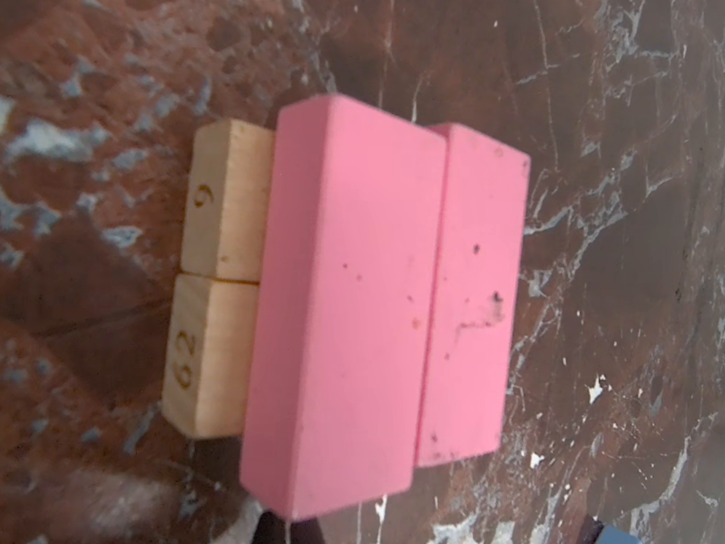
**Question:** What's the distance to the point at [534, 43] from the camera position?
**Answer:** 0.168 m

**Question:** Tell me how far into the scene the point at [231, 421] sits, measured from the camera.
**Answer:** 0.081 m

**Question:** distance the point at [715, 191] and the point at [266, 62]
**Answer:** 0.316 m

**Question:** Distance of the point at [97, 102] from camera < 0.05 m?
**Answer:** no

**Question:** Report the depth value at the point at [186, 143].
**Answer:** 0.086 m

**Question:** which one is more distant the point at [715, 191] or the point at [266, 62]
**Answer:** the point at [715, 191]

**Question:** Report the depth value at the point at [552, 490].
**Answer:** 0.201 m

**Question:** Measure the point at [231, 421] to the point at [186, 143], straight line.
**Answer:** 0.047 m

